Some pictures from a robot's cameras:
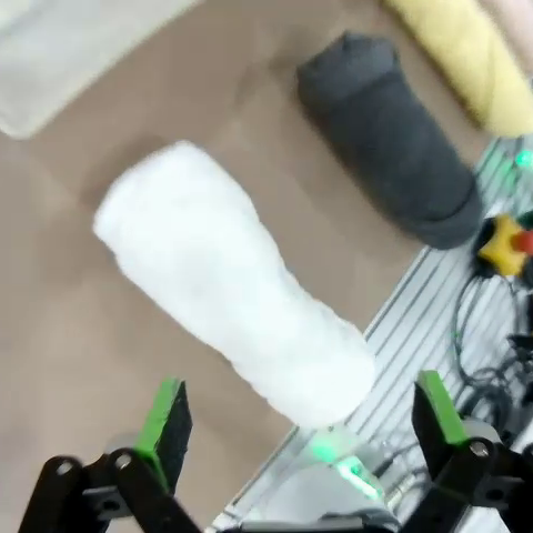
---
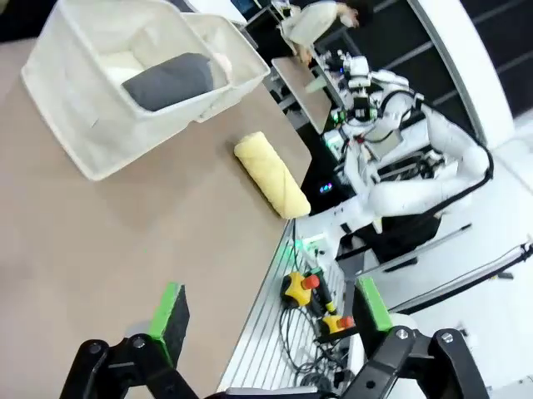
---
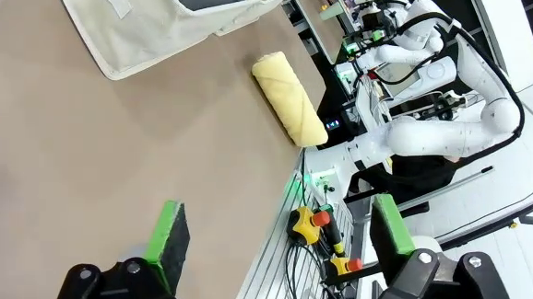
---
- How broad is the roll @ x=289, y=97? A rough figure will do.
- 8 cm
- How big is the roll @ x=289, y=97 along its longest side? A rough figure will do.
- 22 cm
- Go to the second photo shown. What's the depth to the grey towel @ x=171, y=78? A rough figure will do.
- 36 cm
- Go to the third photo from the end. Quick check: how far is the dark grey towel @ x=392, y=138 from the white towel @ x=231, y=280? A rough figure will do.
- 16 cm
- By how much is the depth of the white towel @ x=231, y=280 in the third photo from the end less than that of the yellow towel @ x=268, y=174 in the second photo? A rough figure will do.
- 45 cm
